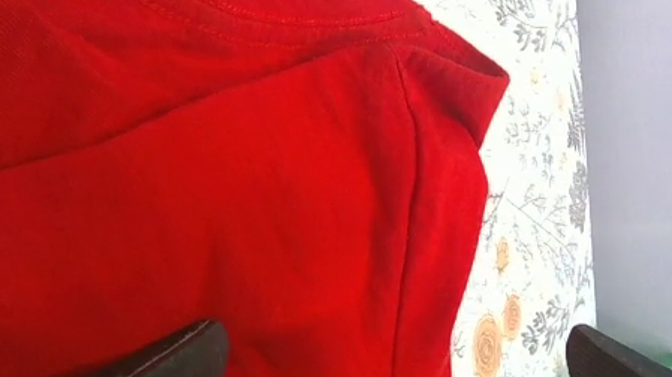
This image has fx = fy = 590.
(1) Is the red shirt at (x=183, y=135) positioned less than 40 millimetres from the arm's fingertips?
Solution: no
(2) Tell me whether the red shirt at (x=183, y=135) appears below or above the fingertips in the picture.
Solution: above
